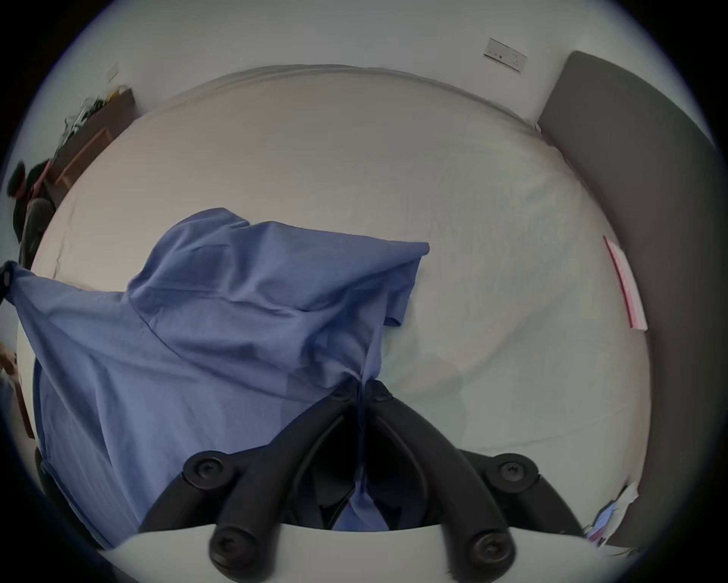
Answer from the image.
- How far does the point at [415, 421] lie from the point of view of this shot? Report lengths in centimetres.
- 7.0 cm
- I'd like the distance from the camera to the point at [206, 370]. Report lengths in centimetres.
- 11.4 cm
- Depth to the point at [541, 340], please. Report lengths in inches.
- 5.6 in
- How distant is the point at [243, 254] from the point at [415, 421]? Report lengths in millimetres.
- 146 mm
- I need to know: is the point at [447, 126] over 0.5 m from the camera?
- no
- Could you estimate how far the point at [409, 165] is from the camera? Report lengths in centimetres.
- 21.1 cm
